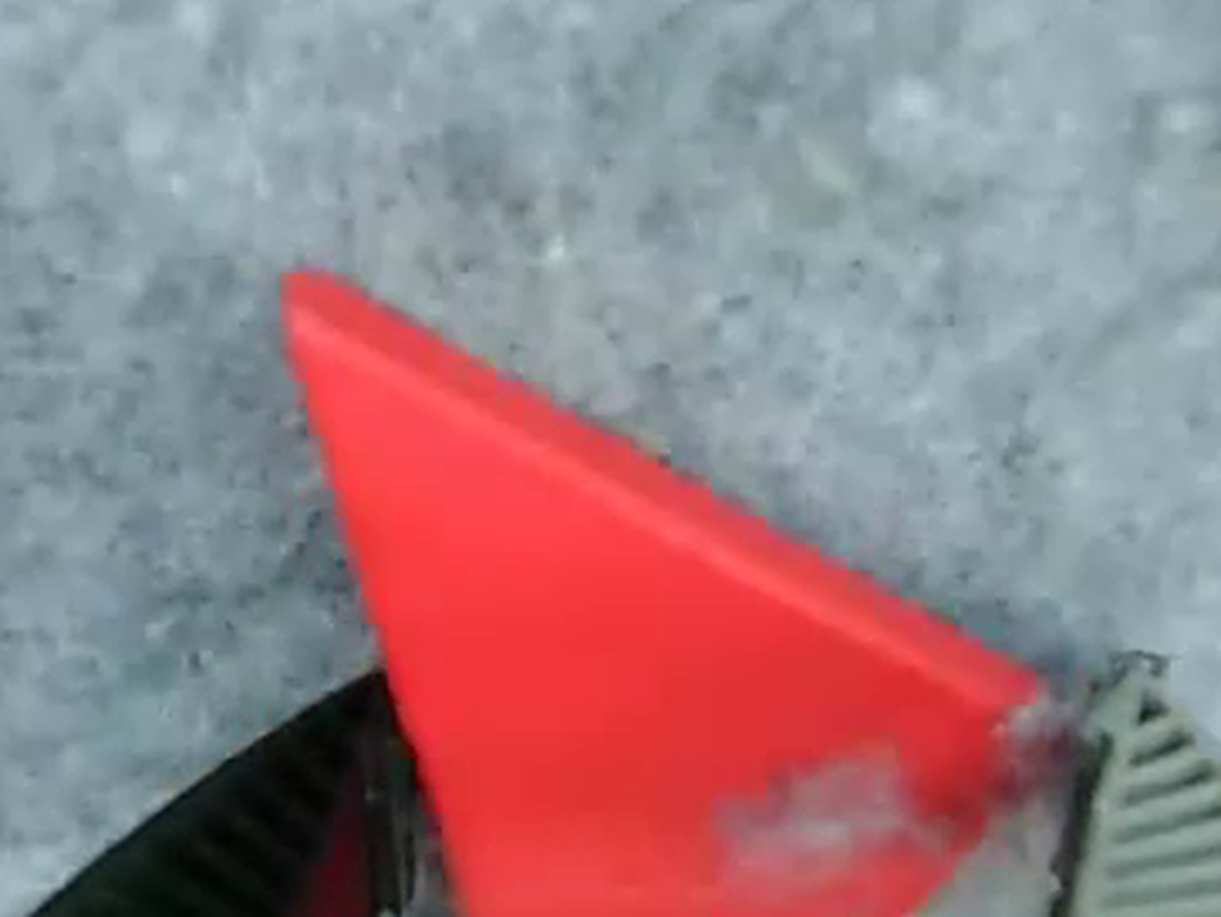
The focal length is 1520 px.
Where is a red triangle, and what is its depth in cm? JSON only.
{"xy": [710, 756], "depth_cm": 11.4}
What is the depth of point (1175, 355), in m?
0.105
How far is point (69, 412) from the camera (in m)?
0.100
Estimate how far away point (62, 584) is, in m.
0.107
